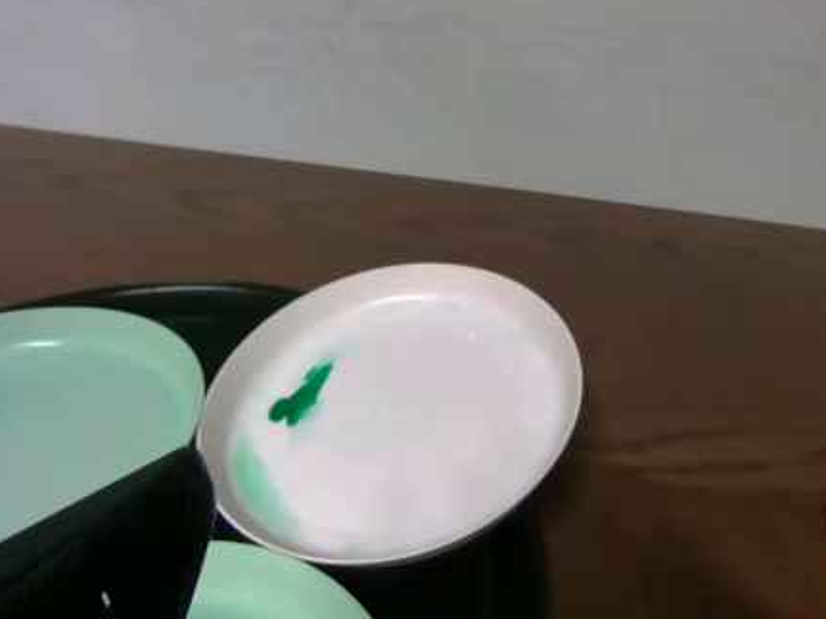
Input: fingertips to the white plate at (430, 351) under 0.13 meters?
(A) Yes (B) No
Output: B
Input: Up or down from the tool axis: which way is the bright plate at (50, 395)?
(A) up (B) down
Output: B
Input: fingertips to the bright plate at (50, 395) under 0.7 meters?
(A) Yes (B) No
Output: A
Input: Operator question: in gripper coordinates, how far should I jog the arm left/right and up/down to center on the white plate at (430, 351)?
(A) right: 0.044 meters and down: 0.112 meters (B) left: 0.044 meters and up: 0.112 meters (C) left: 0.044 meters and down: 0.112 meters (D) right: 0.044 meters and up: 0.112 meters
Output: C
